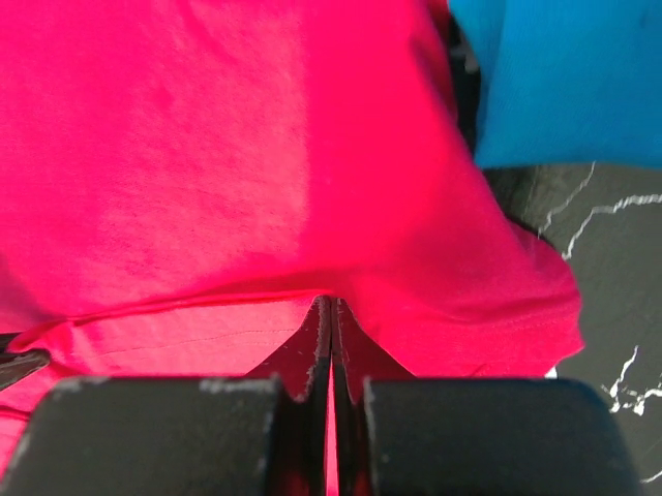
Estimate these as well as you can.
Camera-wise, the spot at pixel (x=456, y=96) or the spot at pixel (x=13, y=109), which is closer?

the spot at pixel (x=456, y=96)

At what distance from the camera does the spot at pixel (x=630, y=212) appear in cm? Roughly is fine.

14 cm

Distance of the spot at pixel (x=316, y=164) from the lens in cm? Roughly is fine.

15 cm

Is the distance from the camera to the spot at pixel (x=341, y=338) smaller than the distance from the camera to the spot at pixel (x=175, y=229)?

yes

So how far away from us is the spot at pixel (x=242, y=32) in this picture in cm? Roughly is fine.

14 cm

